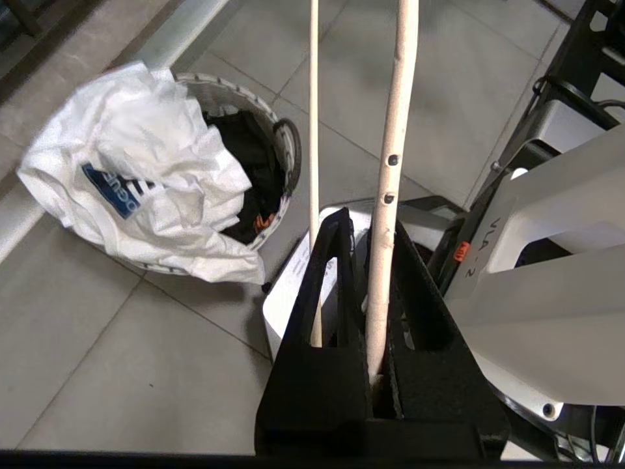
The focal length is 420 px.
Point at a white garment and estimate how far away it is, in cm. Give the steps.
Position in the image: (129, 170)
Edges: (66, 103), (263, 281)
Size in pixels = sqrt((263 - 66)^2 + (281 - 103)^2) = 266 px
Actual size: about 44.2 cm
Depth = focal length * actual size / size in pixels = 420 * 44.2 / 266 = 69.8 cm
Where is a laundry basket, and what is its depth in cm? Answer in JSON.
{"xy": [221, 96], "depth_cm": 82.1}
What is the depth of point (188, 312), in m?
1.051
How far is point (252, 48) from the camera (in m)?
1.210
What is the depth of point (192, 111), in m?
0.763
